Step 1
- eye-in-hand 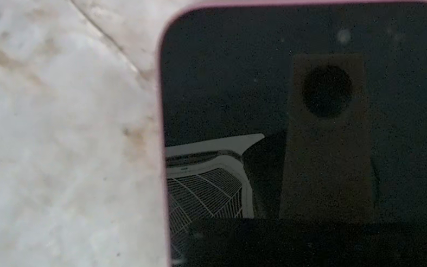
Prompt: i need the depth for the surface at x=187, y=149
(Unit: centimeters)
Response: 9.2

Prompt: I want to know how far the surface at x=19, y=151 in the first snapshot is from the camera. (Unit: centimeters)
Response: 11.3

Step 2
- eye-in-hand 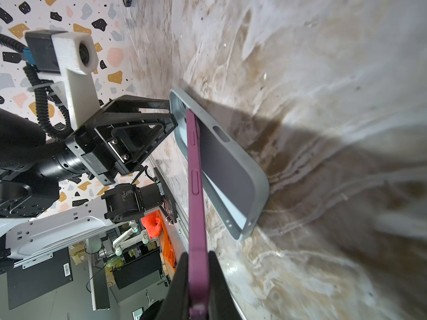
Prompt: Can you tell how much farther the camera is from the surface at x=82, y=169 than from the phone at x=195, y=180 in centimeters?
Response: 11.8

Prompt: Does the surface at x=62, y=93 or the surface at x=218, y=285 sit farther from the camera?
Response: surface at x=62, y=93

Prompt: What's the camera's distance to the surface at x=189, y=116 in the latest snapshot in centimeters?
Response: 15.0

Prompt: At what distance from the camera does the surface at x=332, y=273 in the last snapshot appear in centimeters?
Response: 9.0

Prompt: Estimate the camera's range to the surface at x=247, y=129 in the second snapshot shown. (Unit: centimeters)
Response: 11.7

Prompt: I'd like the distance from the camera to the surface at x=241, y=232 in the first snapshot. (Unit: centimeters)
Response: 8.9

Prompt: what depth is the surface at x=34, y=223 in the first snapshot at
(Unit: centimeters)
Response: 11.4

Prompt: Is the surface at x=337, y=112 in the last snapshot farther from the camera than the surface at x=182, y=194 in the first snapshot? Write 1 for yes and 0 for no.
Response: 0

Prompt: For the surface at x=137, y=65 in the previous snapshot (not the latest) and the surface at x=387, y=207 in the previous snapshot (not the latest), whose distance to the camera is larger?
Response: surface at x=137, y=65 in the previous snapshot (not the latest)

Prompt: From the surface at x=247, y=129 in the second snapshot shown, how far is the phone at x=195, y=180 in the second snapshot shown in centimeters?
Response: 4.6

